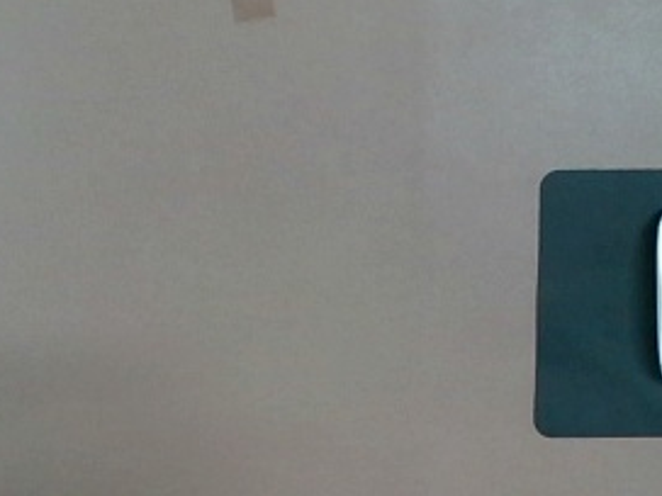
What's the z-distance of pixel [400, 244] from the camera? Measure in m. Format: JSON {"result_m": 0.569}
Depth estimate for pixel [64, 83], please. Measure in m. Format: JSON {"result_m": 0.557}
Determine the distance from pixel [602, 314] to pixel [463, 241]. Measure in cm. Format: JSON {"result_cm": 9.5}
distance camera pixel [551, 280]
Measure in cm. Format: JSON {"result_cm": 57.3}
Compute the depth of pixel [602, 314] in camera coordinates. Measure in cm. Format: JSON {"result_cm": 57.5}
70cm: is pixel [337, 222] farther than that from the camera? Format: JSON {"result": false}
